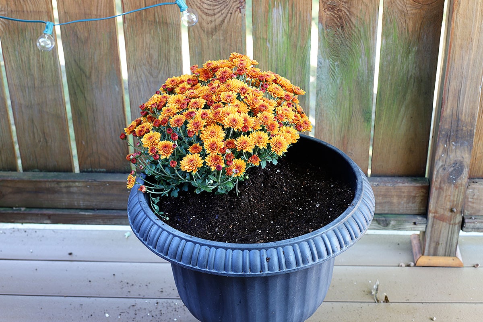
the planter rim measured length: 0.46 m.
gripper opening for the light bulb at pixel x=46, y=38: 0.04 m.
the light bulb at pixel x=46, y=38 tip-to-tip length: 0.08 m.
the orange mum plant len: 0.41 m.
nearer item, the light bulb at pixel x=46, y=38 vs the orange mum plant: The orange mum plant.
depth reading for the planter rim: 1.44 m.
